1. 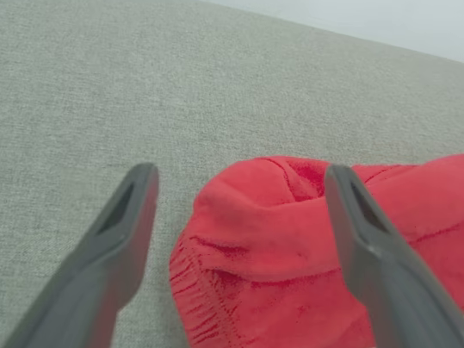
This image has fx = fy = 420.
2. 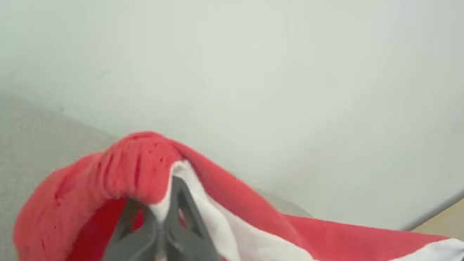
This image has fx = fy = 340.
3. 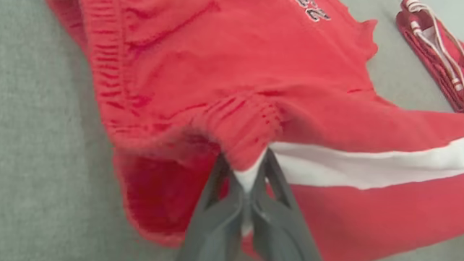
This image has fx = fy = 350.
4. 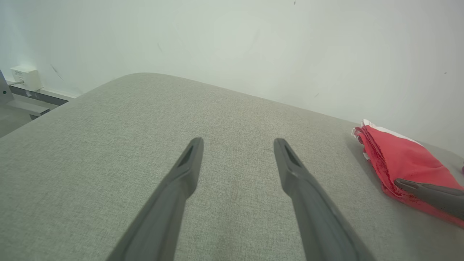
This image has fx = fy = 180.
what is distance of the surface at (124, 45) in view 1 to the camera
11.6 inches
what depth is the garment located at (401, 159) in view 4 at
10.6 inches
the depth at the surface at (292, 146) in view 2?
32.9 inches
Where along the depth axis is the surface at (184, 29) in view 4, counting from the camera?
22.5 inches
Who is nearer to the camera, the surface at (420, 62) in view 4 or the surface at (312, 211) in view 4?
the surface at (312, 211) in view 4
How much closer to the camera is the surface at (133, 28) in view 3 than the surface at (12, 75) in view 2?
10.8 inches
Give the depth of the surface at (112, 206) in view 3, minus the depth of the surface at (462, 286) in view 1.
-1.2 inches
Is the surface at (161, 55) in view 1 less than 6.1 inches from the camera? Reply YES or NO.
NO
